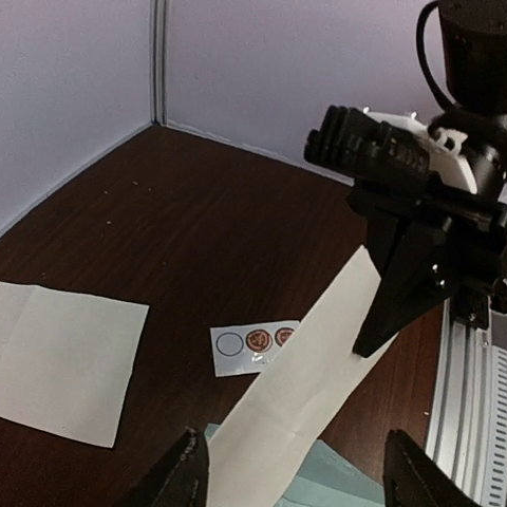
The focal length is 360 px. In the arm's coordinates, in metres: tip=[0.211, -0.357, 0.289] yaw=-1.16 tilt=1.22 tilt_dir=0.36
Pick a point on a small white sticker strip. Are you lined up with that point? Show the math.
Small white sticker strip: at (244, 349)
Where the gripper would land if lowered straight down: (266, 498)
Offset right in the image ≈ -0.022 m
Offset up in the image ≈ 0.196 m
Image right, in the arm's axes = (cos(yaw), sin(yaw)) = (cos(-1.16), sin(-1.16)) = (0.399, -0.917)
Image up, in the arm's axes = (-sin(yaw), cos(yaw)) = (0.917, 0.399)
Move = offset right · image right + offset up · image up = -0.022 · (0.399, -0.917) + 0.196 · (0.917, 0.399) = (0.171, 0.098) m
Target = tip + move = (0.211, -0.357) + (0.171, 0.098) = (0.382, -0.259) m
Distance to move = √(0.171² + 0.098²) = 0.197 m
Lined up (within 0.02 m)? 0.197 ≥ 0.02, so no
